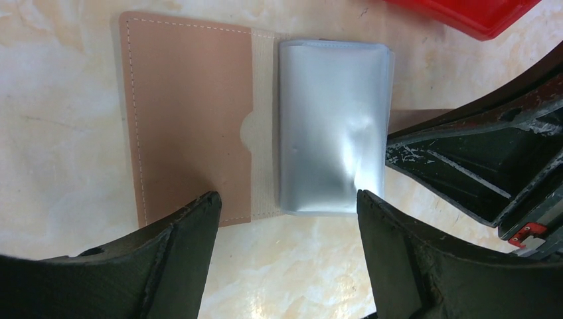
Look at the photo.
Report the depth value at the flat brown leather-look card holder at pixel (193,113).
Around 14.2 cm.
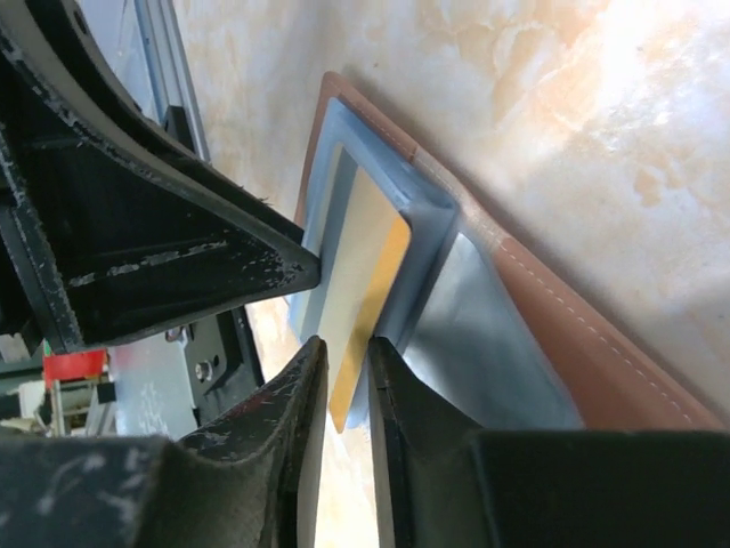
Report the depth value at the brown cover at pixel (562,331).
Around 11.3 cm.
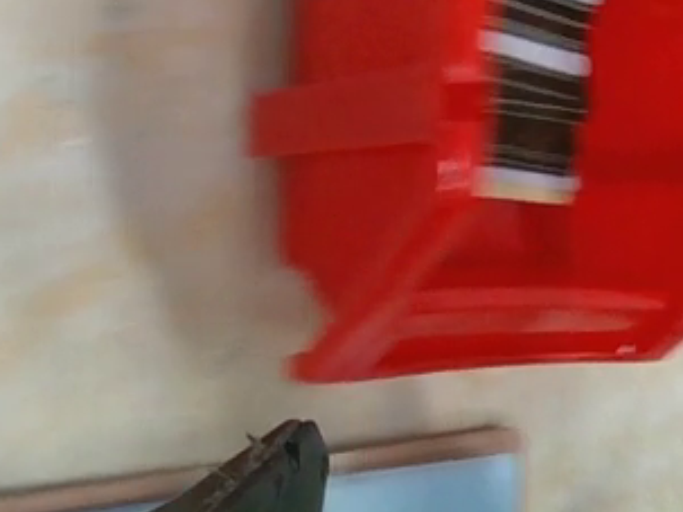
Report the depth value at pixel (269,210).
Around 24.1 cm.
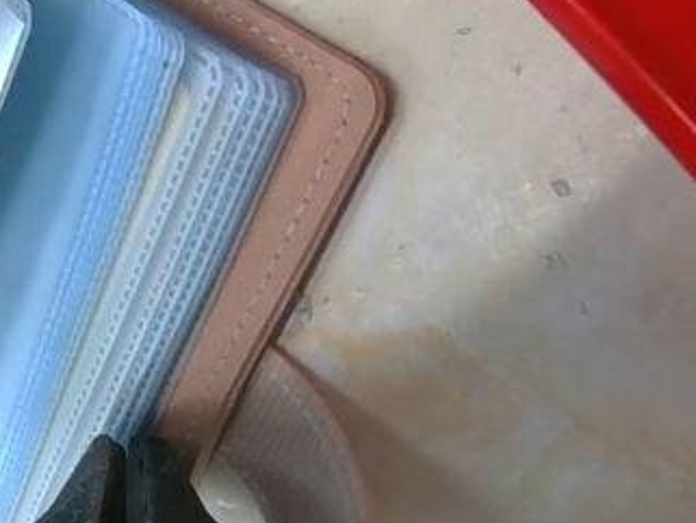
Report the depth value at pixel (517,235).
Around 11.7 cm.
